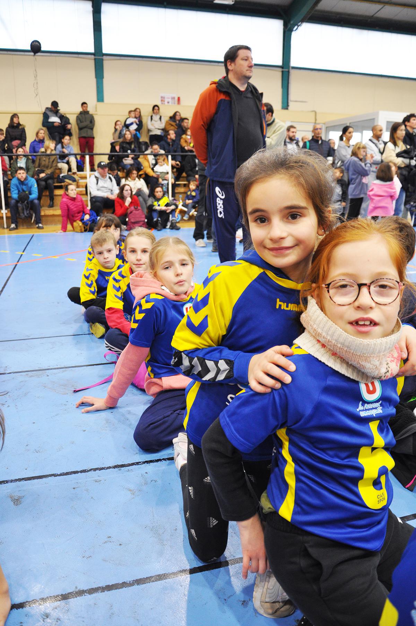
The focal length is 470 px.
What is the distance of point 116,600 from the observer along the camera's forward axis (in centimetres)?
115

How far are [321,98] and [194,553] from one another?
15.6 metres

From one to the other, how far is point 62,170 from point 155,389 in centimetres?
965

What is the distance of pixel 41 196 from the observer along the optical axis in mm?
9805

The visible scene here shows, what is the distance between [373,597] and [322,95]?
52.1ft

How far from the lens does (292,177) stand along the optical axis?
1012mm

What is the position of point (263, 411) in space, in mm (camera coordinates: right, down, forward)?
(103, 181, 869)

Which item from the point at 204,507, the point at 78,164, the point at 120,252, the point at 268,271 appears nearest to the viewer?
the point at 268,271

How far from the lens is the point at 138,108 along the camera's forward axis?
12.2 m

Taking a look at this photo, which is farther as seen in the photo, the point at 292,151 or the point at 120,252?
the point at 120,252

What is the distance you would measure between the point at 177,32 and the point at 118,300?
1269cm

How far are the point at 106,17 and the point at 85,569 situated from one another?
46.1 ft

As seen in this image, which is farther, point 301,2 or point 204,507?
point 301,2

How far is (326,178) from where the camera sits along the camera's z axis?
107 cm

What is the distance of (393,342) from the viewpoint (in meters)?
0.85

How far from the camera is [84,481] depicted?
5.31 ft

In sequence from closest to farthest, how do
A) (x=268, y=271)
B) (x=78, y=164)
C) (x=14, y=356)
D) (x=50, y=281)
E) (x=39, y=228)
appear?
(x=268, y=271) < (x=14, y=356) < (x=50, y=281) < (x=39, y=228) < (x=78, y=164)

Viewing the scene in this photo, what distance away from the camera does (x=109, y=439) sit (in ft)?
6.18

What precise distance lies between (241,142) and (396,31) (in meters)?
14.3

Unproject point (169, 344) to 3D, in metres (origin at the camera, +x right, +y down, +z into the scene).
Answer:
(-0.15, 0.12, 1.83)

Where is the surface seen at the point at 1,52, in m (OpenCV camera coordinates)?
(-5.27, -6.64, 12.02)

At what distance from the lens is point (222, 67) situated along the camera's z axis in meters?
13.4

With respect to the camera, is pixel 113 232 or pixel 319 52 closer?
pixel 113 232
